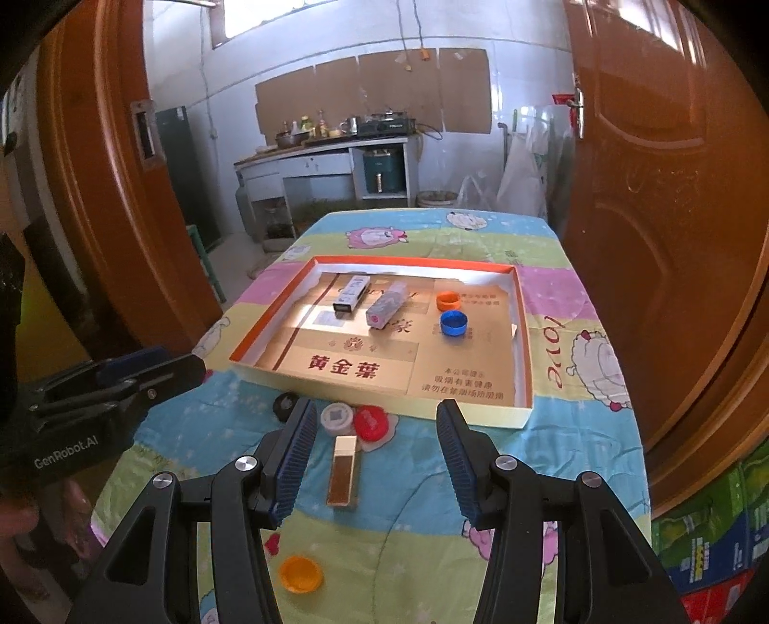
Operator: When the orange cap at (300, 575) and the blue cap at (452, 319) are slid together sideways, which edge of the orange cap at (300, 575) makes contact, right or left?
Robot: right
Operator: Suppose a laser rangefinder on the camera measures both. Which reflection returns later, the white cap at (337, 416) or the orange cap at (300, 575)?
Robot: the white cap
Operator: First claim: the blue cap at (452, 319) is not nearer the camera than the orange cap at (300, 575). Second claim: the orange cap at (300, 575) is not nearer the camera than the blue cap at (452, 319). Which is accurate, the second claim or the first claim?
Robot: the first claim
